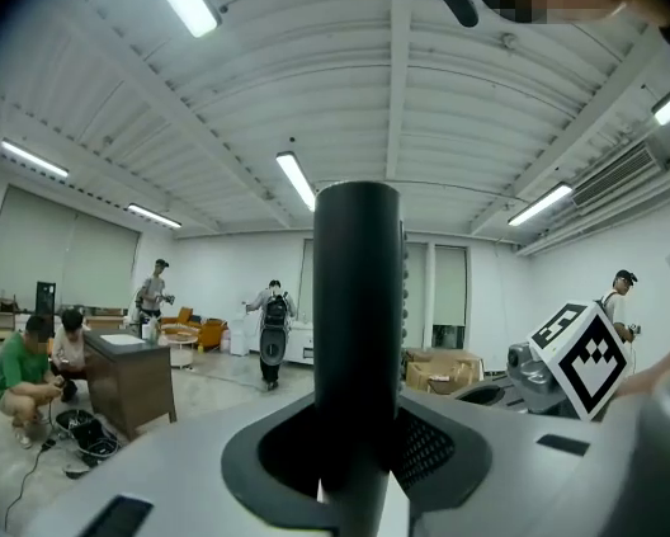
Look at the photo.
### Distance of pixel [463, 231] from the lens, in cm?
Approximately 323.3 cm

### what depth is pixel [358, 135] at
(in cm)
Approximately 181.2 cm

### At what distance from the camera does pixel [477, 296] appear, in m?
Approximately 3.122 m

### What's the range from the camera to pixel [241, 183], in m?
Approximately 2.454 m

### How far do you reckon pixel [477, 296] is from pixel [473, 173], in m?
Approximately 2.332 m

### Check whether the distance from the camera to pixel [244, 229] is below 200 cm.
No

